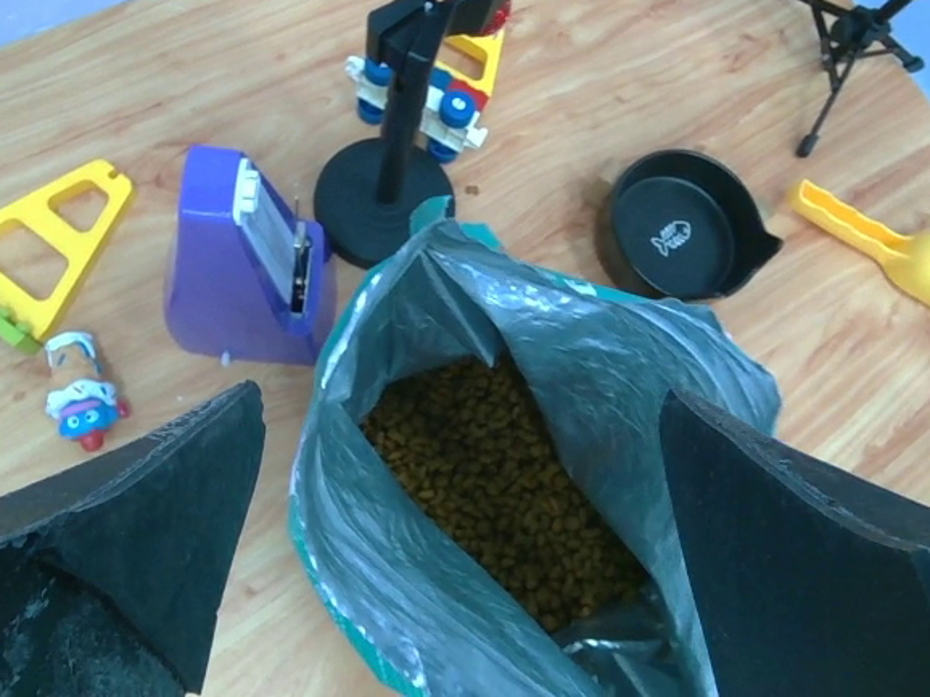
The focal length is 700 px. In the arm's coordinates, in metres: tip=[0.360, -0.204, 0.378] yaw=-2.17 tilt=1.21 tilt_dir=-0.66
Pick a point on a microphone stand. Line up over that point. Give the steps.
Microphone stand: at (382, 174)
Where the gripper would land: (379, 496)
Gap right in the image: about -0.011 m
Gap up in the image: about 0.217 m
Image right, in the arm's axes = (cos(yaw), sin(yaw)) = (cos(-2.17), sin(-2.17)) = (-0.564, -0.826)
Image up, in the arm's axes = (-sin(yaw), cos(yaw)) = (0.826, -0.564)
Move = gap right * image right + gap up * image up = -0.011 * (-0.564, -0.826) + 0.217 * (0.826, -0.564) = (0.185, -0.113) m
Target = tip + move = (0.360, -0.204) + (0.185, -0.113) = (0.545, -0.317) m
Distance to move = sqrt(0.185^2 + (-0.113)^2) = 0.217 m
Lined up before the move (within 0.02 m)? 0.217 >= 0.02, so no
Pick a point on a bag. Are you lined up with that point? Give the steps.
Bag: at (604, 346)
Where the gripper would land: (379, 496)
Gap right in the image: about 0.049 m
Gap up in the image: about 0.025 m
Image right, in the arm's axes = (cos(yaw), sin(yaw)) = (cos(-2.17), sin(-2.17)) = (-0.564, -0.826)
Image up, in the arm's axes = (-sin(yaw), cos(yaw)) = (0.826, -0.564)
Move = gap right * image right + gap up * image up = 0.049 * (-0.564, -0.826) + 0.025 * (0.826, -0.564) = (-0.007, -0.055) m
Target = tip + move = (0.360, -0.204) + (-0.007, -0.055) = (0.353, -0.259) m
Distance to move = sqrt((-0.007)^2 + (-0.055)^2) = 0.055 m
Lined up (within 0.02 m)? 0.055 >= 0.02, so no
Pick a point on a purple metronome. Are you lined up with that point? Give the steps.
Purple metronome: at (253, 271)
Where the gripper would land: (379, 496)
Gap right in the image: about -0.077 m
Gap up in the image: about 0.105 m
Image right, in the arm's axes = (cos(yaw), sin(yaw)) = (cos(-2.17), sin(-2.17)) = (-0.564, -0.826)
Image up, in the arm's axes = (-sin(yaw), cos(yaw)) = (0.826, -0.564)
Move = gap right * image right + gap up * image up = -0.077 * (-0.564, -0.826) + 0.105 * (0.826, -0.564) = (0.130, 0.004) m
Target = tip + move = (0.360, -0.204) + (0.130, 0.004) = (0.490, -0.200) m
Distance to move = sqrt(0.130^2 + 0.004^2) = 0.130 m
Lined up (within 0.02 m)? 0.130 >= 0.02, so no
